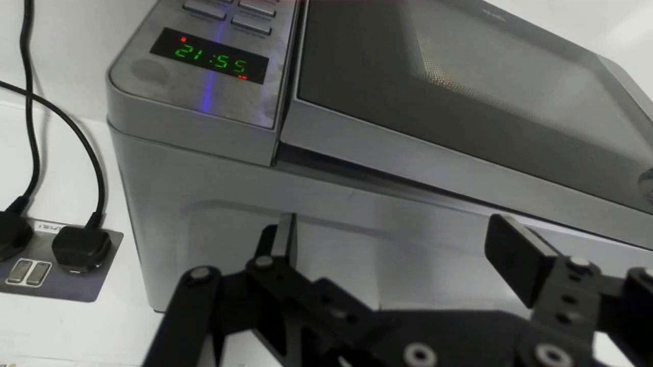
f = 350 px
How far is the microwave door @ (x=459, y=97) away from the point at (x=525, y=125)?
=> 4.7 cm
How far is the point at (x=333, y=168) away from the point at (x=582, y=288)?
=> 11.7 cm
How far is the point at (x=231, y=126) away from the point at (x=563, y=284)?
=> 13.6 cm
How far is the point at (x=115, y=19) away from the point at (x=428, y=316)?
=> 44.3 cm
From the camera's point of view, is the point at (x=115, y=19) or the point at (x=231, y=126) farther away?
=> The point at (x=115, y=19)
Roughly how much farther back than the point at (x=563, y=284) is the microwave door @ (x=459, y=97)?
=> 11.3 cm
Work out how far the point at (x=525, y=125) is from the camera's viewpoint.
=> 21.8 cm
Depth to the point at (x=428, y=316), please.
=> 8.5 cm
